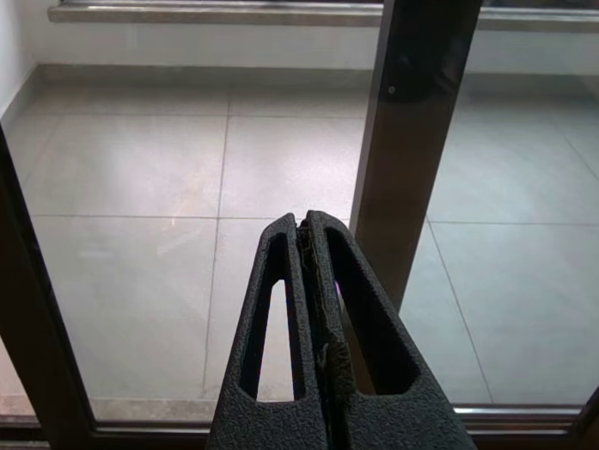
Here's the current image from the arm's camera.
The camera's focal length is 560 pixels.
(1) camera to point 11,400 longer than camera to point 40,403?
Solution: yep
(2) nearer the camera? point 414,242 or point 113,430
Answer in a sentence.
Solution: Point 414,242 is nearer.
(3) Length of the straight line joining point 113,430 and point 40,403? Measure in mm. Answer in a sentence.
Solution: I'd say 161 mm.
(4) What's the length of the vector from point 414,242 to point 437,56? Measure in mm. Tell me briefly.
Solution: approx 249 mm
